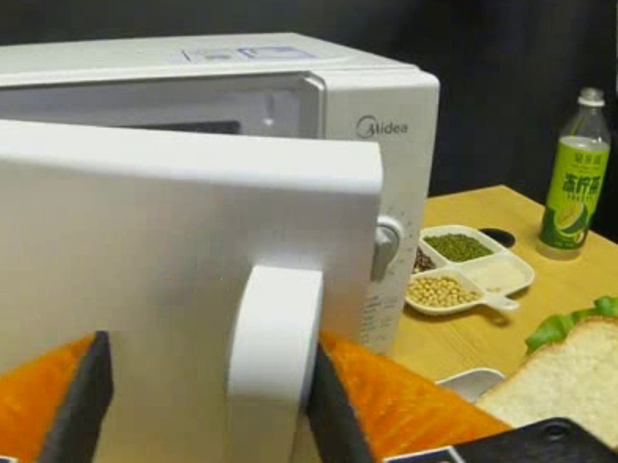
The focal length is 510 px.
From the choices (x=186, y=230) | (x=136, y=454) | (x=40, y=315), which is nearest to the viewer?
(x=186, y=230)

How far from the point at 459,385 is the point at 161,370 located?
0.229 metres

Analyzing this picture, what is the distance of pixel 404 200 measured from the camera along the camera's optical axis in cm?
29.4

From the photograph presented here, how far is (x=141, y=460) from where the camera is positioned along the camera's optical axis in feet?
0.706

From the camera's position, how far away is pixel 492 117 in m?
0.807

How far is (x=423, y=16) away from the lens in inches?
27.29

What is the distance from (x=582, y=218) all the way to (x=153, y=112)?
0.457m

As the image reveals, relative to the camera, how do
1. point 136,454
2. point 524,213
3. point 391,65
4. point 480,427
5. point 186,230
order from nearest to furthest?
point 480,427 < point 186,230 < point 136,454 < point 391,65 < point 524,213

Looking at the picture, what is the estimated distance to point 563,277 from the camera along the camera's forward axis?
484 mm

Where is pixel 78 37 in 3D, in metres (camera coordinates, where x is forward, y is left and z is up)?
(0.546, 0.293, 0.275)

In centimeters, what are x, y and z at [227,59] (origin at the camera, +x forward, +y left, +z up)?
(28.3, 4.7, 11.7)

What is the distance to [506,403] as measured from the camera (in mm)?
275

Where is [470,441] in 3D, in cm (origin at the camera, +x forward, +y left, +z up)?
(9.0, -3.3, -4.9)

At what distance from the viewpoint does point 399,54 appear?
27.89 inches

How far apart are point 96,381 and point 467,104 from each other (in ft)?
2.543

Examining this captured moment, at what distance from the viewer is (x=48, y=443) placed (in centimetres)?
8.9

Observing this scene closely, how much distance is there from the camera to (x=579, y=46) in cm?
79.5

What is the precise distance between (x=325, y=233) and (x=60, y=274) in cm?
8.6

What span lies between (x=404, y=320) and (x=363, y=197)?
329 millimetres

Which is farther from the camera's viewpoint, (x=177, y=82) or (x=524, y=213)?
(x=524, y=213)

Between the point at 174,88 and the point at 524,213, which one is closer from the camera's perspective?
the point at 174,88

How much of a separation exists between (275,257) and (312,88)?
0.143m

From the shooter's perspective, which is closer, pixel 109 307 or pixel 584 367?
pixel 109 307
